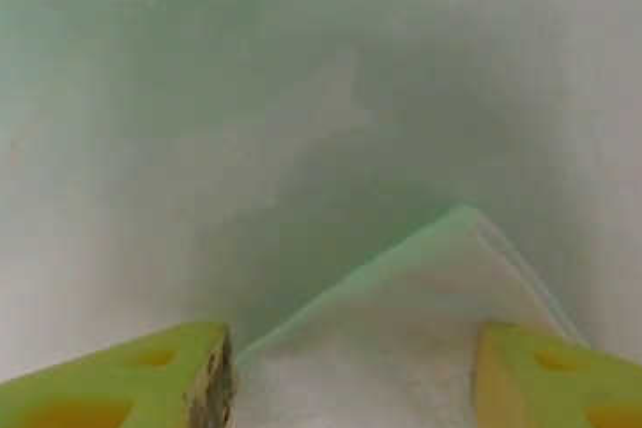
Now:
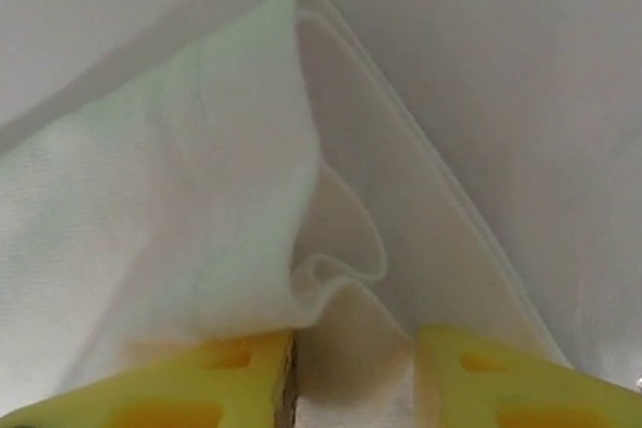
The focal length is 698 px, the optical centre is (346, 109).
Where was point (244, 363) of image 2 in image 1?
on the gripper
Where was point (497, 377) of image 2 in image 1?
on the gripper
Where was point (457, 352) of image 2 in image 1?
on the gripper
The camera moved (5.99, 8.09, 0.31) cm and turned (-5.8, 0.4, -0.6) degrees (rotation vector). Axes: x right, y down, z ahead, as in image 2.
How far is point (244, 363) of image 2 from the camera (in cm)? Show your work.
Same point in image 1: it moves with the camera, so can't triangulate
Depth ≈ 8.0 cm
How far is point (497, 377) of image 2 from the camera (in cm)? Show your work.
Same point in image 1: it moves with the camera, so can't triangulate
Depth ≈ 7.5 cm
